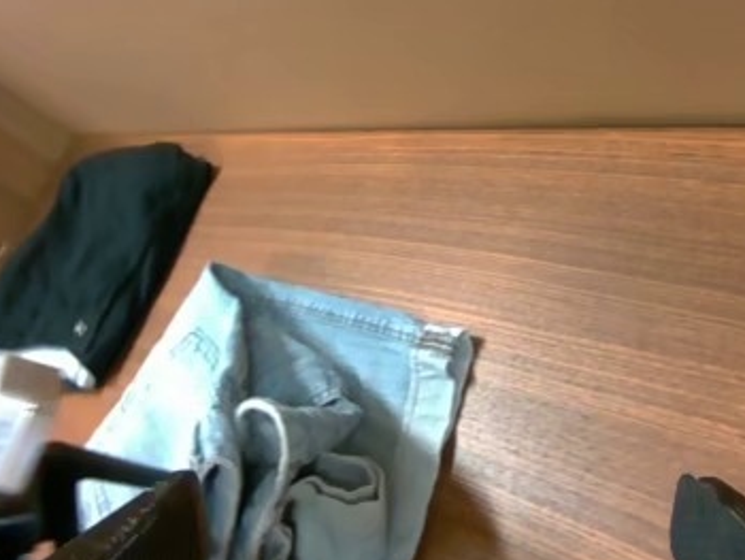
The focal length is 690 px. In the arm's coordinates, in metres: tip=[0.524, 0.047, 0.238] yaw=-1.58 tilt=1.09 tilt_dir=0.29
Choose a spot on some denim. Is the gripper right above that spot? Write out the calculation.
Denim: at (313, 360)
Where the gripper would land: below the picture
Error right in the picture ≈ -0.251 m
Error up in the picture ≈ 0.174 m
Picture right, in the arm's axes = (cos(yaw), sin(yaw)) = (cos(-1.58), sin(-1.58)) = (-0.009, -1.000)
Picture up, in the arm's axes = (-sin(yaw), cos(yaw)) = (1.000, -0.009)
Move = error right × picture right + error up × picture up = -0.251 × (-0.009, -1.000) + 0.174 × (1.000, -0.009) = (0.176, 0.249) m
New position = tip + move = (0.524, 0.047) + (0.176, 0.249) = (0.700, 0.296) m
Length of the move = √(0.176² + 0.249²) = 0.305 m
Lined up (within 0.02 m)? 0.305 ≥ 0.02, so no
